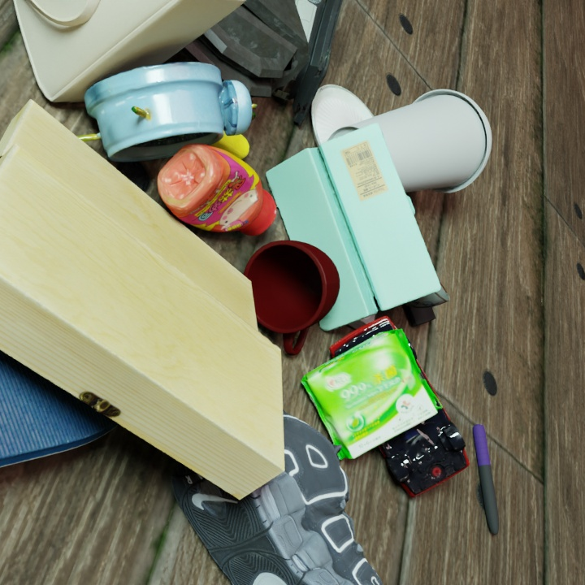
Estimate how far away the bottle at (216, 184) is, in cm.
68.0
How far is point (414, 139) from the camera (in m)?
0.842
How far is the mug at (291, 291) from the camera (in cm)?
73.0
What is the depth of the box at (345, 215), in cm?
77.0
